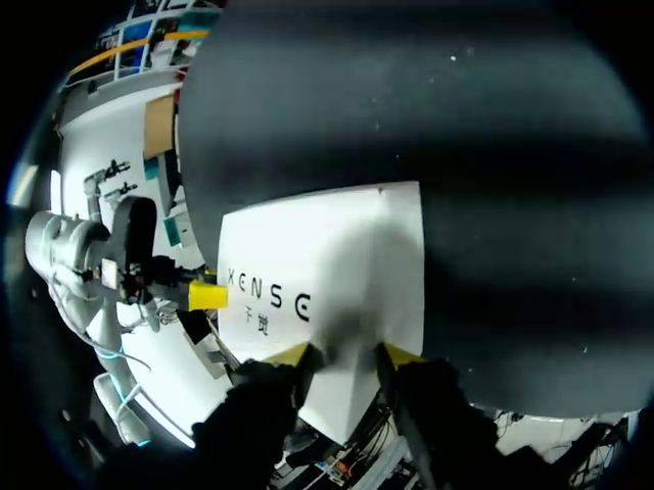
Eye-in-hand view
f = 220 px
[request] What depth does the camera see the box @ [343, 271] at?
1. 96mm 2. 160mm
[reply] 1
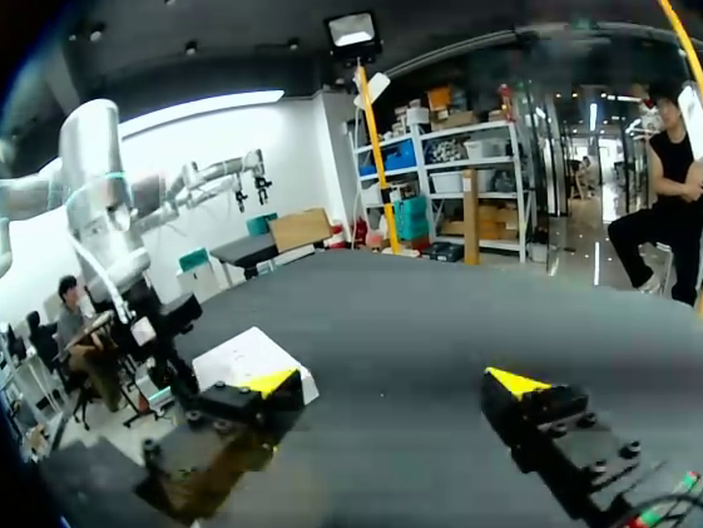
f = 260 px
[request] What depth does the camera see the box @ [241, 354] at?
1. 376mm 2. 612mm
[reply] 1
